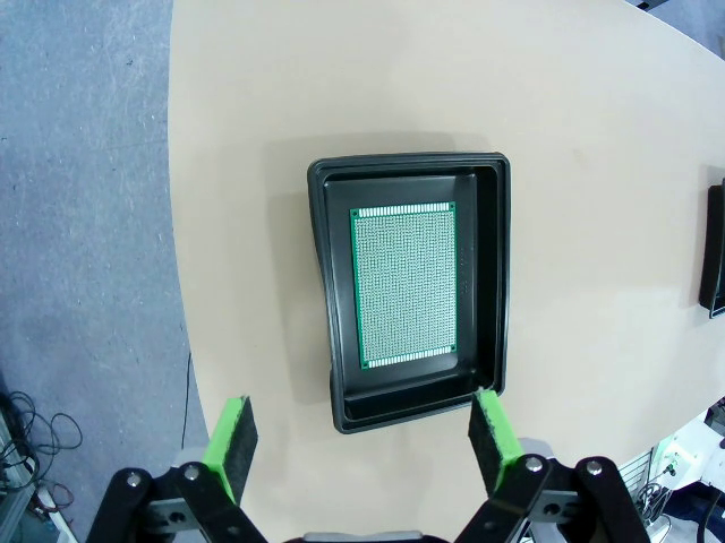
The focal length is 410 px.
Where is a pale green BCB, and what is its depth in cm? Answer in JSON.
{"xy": [404, 286], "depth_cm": 29.6}
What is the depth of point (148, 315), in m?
1.09
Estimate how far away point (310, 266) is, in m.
0.28
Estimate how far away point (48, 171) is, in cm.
90.8
